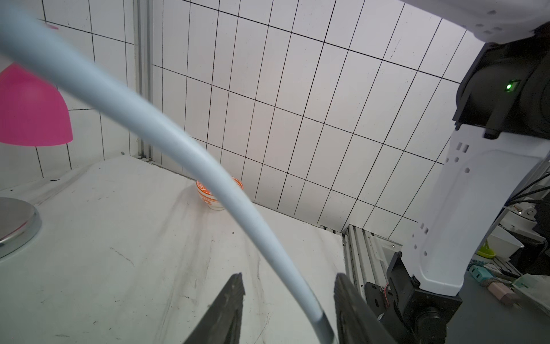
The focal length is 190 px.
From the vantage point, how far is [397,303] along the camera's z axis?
0.28 meters

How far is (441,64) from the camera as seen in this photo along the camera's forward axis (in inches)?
16.97

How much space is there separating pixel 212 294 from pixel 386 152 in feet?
1.62

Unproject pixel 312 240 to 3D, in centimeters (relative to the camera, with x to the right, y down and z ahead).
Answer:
(7.2, 16.0, 48.8)

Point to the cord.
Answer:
[178, 142]

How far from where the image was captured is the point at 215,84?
0.55 m

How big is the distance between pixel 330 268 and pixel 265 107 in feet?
1.37

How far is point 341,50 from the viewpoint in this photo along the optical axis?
461mm

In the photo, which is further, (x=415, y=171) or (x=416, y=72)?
(x=415, y=171)

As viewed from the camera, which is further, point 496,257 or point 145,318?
point 496,257

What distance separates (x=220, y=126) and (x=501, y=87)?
57.3 cm

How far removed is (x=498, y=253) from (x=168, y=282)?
2.998 feet

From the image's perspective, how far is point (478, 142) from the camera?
195 millimetres

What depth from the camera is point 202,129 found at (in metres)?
0.61

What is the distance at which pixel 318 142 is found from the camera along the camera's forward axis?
0.54 metres

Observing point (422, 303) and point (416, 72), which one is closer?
point (422, 303)

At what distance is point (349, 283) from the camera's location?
0.280 ft

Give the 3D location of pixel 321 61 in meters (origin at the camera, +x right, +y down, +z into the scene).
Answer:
(0.091, -0.258, 0.477)
